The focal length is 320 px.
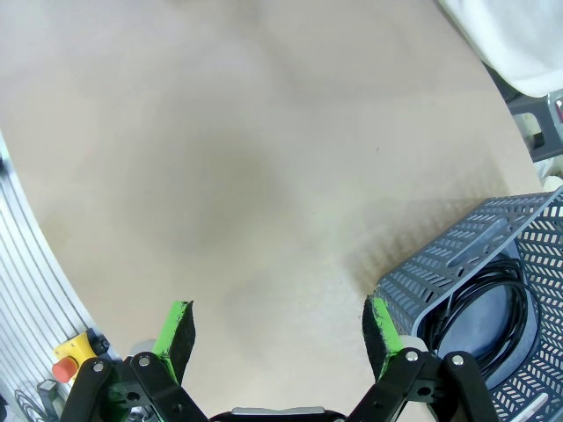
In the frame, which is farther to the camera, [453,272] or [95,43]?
[95,43]

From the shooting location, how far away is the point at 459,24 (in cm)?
30.9

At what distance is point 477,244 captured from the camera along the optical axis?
255mm

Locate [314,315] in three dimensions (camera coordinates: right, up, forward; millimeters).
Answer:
(36, -107, 340)

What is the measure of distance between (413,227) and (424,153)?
0.278 feet

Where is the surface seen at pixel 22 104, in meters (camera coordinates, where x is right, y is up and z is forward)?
(-0.352, 0.155, 0.307)

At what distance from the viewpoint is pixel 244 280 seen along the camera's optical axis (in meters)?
0.33

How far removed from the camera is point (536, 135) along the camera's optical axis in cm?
115.3

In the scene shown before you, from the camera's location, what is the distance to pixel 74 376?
1.314 feet

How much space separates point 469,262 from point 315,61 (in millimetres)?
256

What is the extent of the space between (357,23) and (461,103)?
0.517 ft

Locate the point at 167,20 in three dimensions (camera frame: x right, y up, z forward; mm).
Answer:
(-135, 234, 309)

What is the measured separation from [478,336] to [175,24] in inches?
21.50

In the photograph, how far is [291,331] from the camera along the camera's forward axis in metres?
0.34

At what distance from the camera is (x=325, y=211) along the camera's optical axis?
1.088 ft

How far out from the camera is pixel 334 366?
0.35 meters

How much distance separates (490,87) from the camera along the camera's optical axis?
1.071 ft

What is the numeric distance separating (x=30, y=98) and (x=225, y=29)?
0.28 meters

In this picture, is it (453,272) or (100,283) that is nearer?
(453,272)

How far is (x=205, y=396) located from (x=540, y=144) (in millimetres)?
1559
